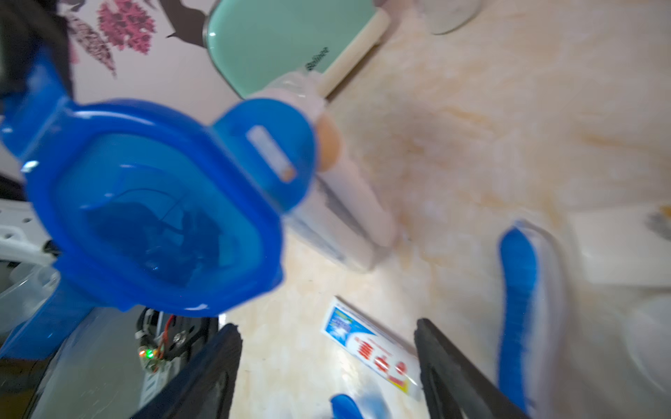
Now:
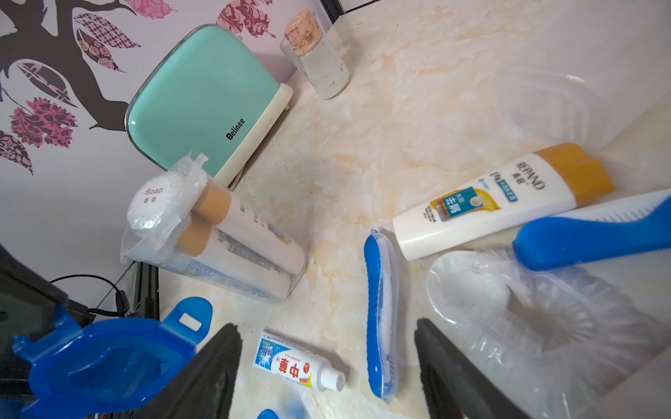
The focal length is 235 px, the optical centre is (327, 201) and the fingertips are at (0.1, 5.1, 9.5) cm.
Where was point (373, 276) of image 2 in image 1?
[517, 286]
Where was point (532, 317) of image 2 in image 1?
out of view
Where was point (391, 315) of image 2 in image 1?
[546, 352]
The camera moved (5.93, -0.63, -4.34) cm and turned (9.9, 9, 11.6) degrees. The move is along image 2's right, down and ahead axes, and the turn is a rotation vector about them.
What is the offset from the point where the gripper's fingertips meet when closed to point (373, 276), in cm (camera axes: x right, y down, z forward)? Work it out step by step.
Same point in image 1: (517, 286)
Lens distortion: small
With the camera's turn undone = (517, 286) rotated by (-9.9, -9, -11.6) degrees = (488, 287)
Shift in x = 488 - 373 = 115 px
Pixels from centre = 488 - 327 = 161 px
Depth = (focal length * move right - pixels from centre * move ahead) / shift = (235 * 5.93 - 161 * (-4.34)) / 115 = (1393.55 - (-698.74)) / 115 = 2092.29 / 115 = 18.2 cm
Right of the camera ~ 3.6 cm
Down from the camera ~ 5.4 cm
Offset = (right, down, depth) - fingertips = (3.6, 5.4, 18.2) - (0.1, 5.1, 9.5) = (3.5, 0.3, 8.7) cm
Would closing now pinch that exact spot? no
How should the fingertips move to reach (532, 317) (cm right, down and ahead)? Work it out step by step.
Same point in image 1: out of view, so can't triangulate
Depth by eye ~ 12.4 cm
Right of the camera ~ 10.9 cm
Down from the camera ~ 5.7 cm
Offset = (right, down, depth) - fingertips = (10.9, 5.7, 12.4) - (0.1, 5.1, 9.5) = (10.8, 0.6, 2.9) cm
Would closing now pinch that exact spot? no
